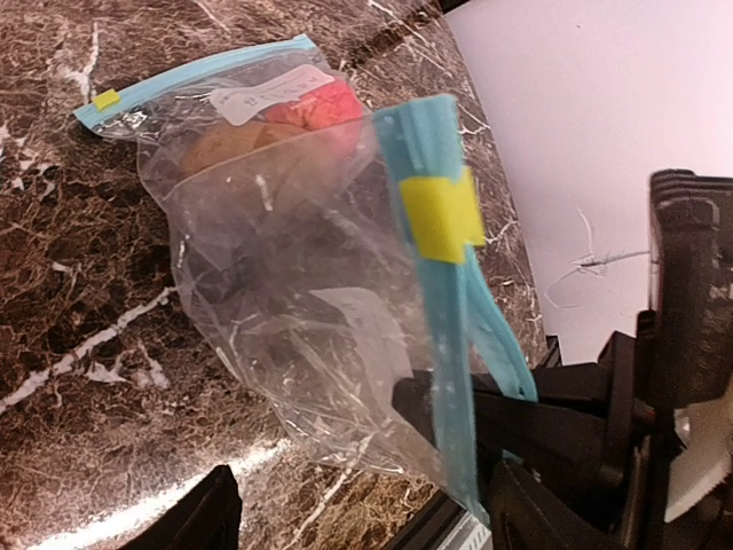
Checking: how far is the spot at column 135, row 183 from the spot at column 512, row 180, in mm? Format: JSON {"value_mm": 675}
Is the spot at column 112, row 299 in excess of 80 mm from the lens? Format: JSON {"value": true}
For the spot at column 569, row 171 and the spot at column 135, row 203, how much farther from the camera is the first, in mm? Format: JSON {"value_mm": 436}
